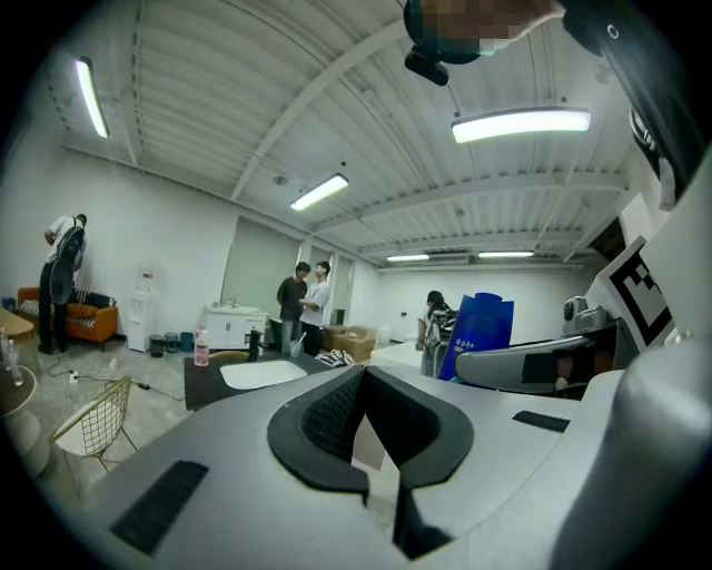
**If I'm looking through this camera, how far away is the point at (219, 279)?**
98.6 in

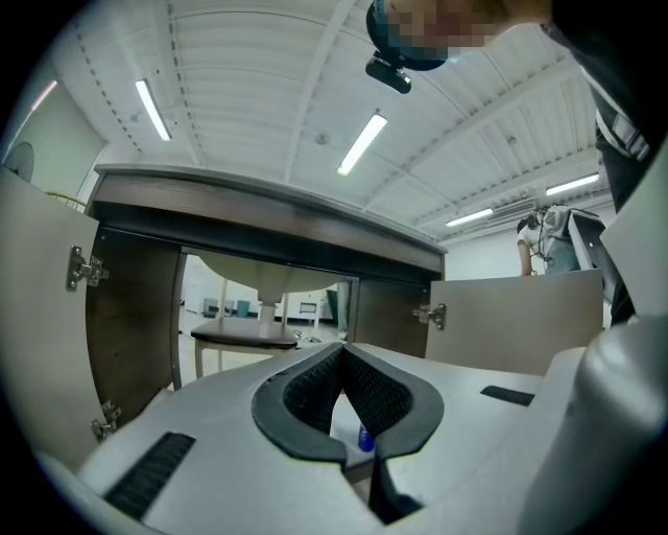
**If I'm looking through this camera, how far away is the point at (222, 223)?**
7.2 in

